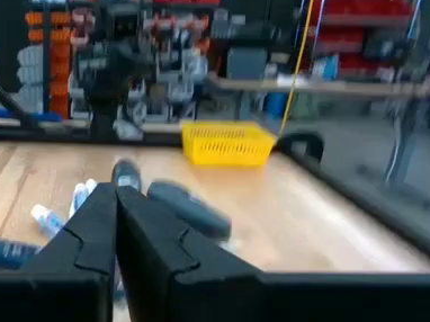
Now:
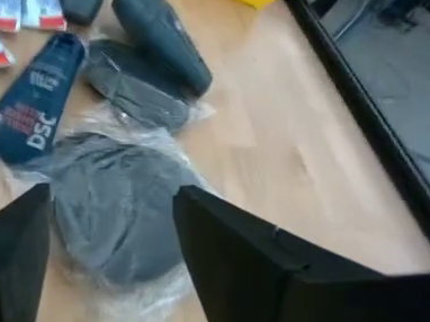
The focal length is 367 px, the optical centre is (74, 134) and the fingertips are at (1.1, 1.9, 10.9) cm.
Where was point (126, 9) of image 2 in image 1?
[155, 197]
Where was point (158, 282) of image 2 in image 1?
out of view
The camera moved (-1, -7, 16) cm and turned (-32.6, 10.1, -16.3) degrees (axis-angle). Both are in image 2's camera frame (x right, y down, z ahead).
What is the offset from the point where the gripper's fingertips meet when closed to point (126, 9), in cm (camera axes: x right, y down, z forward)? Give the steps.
Same point in image 1: (155, 197)
Lens distortion: small
Without the rotation = (155, 197) rotated by (32.6, -10.1, 16.3) degrees = (100, -5)
Disparity in x = 100 - 126 = -26 px
Pixels from centre = 100 - 74 = 26 px
Depth = (focal length * move right - pixels from centre * move ahead) / disparity = (367 * (-1) - 26 * 16) / (-26) = (-367 - 416) / (-26) = -783 / (-26) = 30.1 cm
Right of the camera = (x - centre x) * depth / focal length = (126 - 74) * 30.1 / 367 = 4.3 cm
Down from the camera = (y - centre y) * depth / focal length = (9 - 134) * 30.1 / 367 = -10.3 cm
Offset = (right, down, depth) - fingertips = (4.3, -10.3, 30.1) - (1.1, 1.9, 10.9) = (3.2, -12.2, 19.2) cm
Between the fingers? no
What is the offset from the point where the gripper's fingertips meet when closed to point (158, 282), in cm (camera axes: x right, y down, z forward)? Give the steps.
Same point in image 1: out of view, so can't triangulate
Depth ~ 19.6 cm
Right of the camera = (x - centre x) * depth / focal length = (158 - 74) * 19.6 / 367 = 4.5 cm
Down from the camera = (y - centre y) * depth / focal length = (282 - 134) * 19.6 / 367 = 7.9 cm
Offset = (right, down, depth) - fingertips = (4.5, 7.9, 19.6) - (1.1, 1.9, 10.9) = (3.4, 6.0, 8.7) cm
Between the fingers? no
